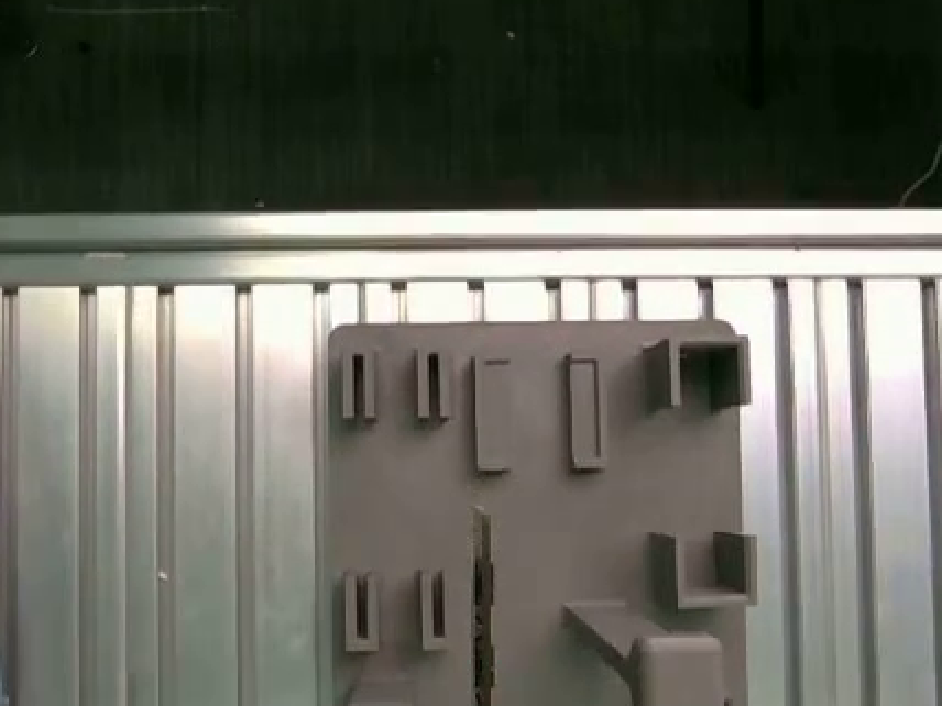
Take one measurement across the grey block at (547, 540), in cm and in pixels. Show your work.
Real span ~ 20.2 cm
Edge pixels: (327, 544), (747, 537)
Apparent span = sqrt((747 - 327)**2 + (544 - 537)**2) = 420 px
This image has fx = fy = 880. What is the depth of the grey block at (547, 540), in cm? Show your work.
Distance = focal length * real span / apparent span = 880 * 20.2 / 420 = 42.3 cm
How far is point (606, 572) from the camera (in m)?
0.436
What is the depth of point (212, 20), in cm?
125.6
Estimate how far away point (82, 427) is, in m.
0.439
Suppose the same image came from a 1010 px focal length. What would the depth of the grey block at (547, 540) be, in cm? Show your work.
Distance = focal length * real span / apparent span = 1010 * 20.2 / 420 = 48.6 cm
